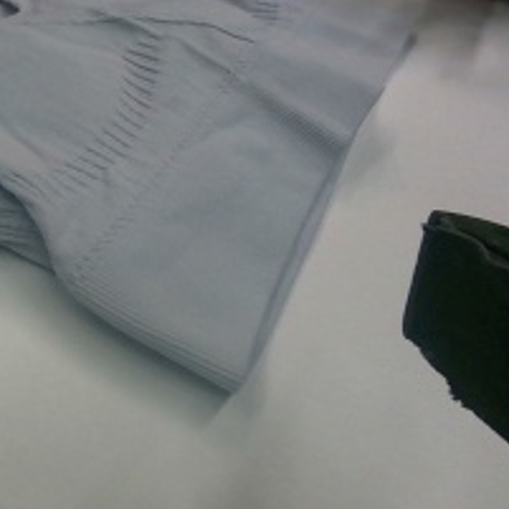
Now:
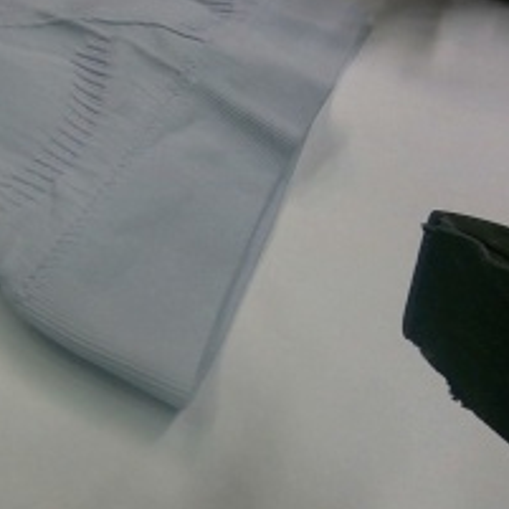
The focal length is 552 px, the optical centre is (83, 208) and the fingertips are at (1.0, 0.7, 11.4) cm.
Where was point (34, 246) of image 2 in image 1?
[88, 230]
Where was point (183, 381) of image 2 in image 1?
[236, 365]
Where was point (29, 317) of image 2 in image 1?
[82, 298]
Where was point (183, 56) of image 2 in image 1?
[233, 56]
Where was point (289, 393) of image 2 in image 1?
[339, 384]
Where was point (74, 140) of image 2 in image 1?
[126, 132]
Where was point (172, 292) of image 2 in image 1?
[223, 280]
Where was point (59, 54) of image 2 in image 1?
[110, 50]
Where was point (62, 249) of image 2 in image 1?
[115, 234]
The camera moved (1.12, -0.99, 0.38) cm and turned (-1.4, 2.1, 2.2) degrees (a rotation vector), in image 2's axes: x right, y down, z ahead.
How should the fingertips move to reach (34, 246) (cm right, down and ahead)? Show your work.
Same point in image 1: (88, 230)
Lens distortion: small
Without the rotation = (88, 230) rotated by (1.4, -2.1, -2.2) degrees = (68, 217)
Disparity in x = 68 - 34 = 34 px
Pixels from centre = 68 - 83 = -15 px
Depth = (focal length * move right - pixels from centre * move ahead) / disparity = (552 * 1.12 - (-15) * 0.38) / 34 = (618.24 - (-5.7)) / 34 = 623.94 / 34 = 18.4 cm
Right of the camera = (x - centre x) * depth / focal length = (34 - 83) * 18.4 / 552 = -1.6 cm
Down from the camera = (y - centre y) * depth / focal length = (246 - 208) * 18.4 / 552 = 1.3 cm
From the fingertips = (right, down, depth) - fingertips = (-1.6, 1.3, 18.4) - (1.0, 0.7, 11.4) = (-2.6, 0.6, 7.0) cm
Between the fingers? no
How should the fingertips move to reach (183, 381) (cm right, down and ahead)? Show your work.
Same point in image 1: (236, 365)
Lens distortion: small
Without the rotation = (236, 365) rotated by (1.4, -2.1, -2.2) degrees = (219, 344)
Disparity in y = 344 - 381 = -37 px
Pixels from centre = 344 - 208 = 136 px
Depth = (focal length * move down - pixels from centre * move ahead) / disparity = (552 * (-0.99) - 136 * 0.38) / (-37) = (-546.48 - 51.68) / (-37) = -598.16 / (-37) = 16.2 cm
Right of the camera = (x - centre x) * depth / focal length = (183 - 83) * 16.2 / 552 = 2.9 cm
Down from the camera = (y - centre y) * depth / focal length = (381 - 208) * 16.2 / 552 = 5.1 cm
From the fingertips = (right, down, depth) - fingertips = (2.9, 5.1, 16.2) - (1.0, 0.7, 11.4) = (1.9, 4.4, 4.8) cm
Between the fingers? no
